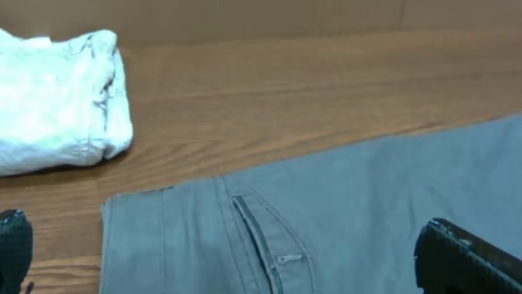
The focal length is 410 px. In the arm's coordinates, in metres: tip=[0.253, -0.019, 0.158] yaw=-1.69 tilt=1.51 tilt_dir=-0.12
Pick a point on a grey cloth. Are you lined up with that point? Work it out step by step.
Grey cloth: at (280, 238)
Spot straight below the gripper: below the image
Error right in the image ≈ 0.035 m
Error up in the image ≈ 0.113 m
Image right, in the arm's axes = (cos(yaw), sin(yaw)) = (cos(-1.69), sin(-1.69)) = (-0.119, -0.993)
Image up, in the arm's axes = (-sin(yaw), cos(yaw)) = (0.993, -0.119)
Move = error right × image right + error up × image up = 0.035 × (-0.119, -0.993) + 0.113 × (0.993, -0.119) = (0.108, -0.048) m
Target = tip + move = (0.253, -0.019) + (0.108, -0.048) = (0.361, -0.067) m
Length of the move = √(0.108² + (-0.048)²) = 0.118 m
Lined up (within 0.02 m)? 0.118 ≥ 0.02, so no
